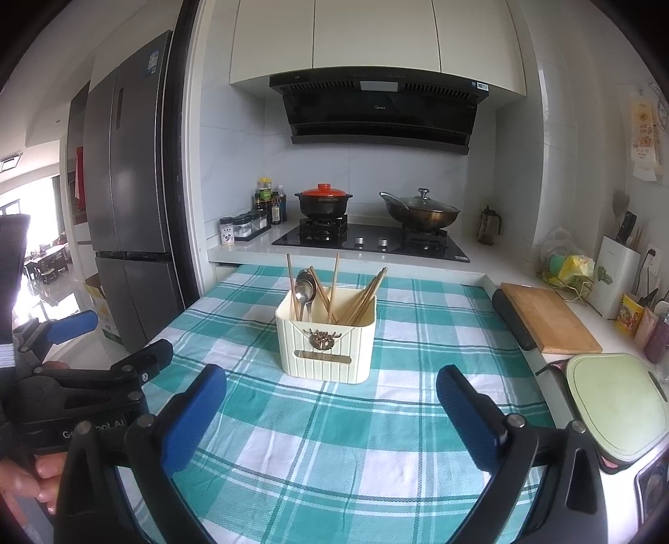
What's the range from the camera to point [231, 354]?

~0.495 metres.

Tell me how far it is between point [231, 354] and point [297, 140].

~1.106 metres.

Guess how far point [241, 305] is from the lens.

~0.680 metres.

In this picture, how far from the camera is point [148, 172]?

~0.782 metres.

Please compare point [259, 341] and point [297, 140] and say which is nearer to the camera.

Point [259, 341].

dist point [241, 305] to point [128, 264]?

~0.888 metres.

